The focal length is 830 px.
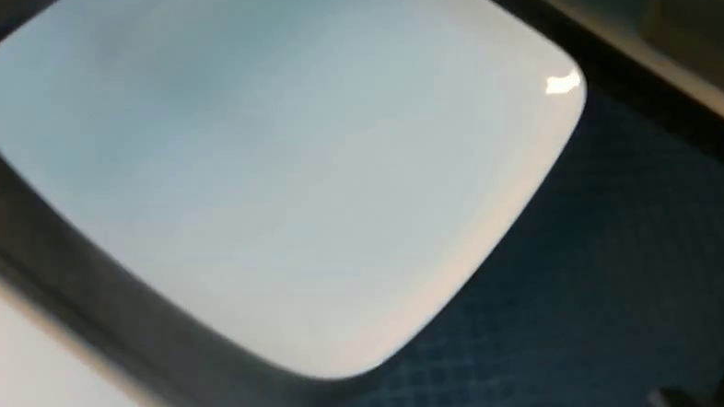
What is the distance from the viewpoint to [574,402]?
0.377 m

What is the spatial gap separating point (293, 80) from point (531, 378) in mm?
193

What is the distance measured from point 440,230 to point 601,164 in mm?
100

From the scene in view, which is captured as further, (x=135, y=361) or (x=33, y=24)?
(x=33, y=24)

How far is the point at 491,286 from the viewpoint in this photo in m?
0.399

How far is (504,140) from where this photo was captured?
1.407 feet

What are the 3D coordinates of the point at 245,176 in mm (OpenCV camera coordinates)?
(-56, -13, 412)

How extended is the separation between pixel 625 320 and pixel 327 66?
0.201 m

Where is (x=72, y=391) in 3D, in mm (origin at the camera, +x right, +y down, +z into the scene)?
(-122, 80, 366)

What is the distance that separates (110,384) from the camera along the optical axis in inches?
14.50

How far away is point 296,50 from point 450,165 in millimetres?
103

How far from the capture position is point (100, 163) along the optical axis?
407 millimetres

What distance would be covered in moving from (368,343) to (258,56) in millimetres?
165

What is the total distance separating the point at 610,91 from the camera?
18.03 inches

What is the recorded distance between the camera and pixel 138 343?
1.227ft

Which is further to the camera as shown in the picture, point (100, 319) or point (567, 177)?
point (567, 177)

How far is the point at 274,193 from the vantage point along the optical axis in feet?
1.340

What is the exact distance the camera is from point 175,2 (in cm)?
45.2

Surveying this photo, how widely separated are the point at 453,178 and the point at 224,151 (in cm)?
11.4

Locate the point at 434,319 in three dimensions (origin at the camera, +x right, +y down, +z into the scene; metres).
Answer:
(0.034, 0.054, 0.388)

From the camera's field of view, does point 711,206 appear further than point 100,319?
Yes
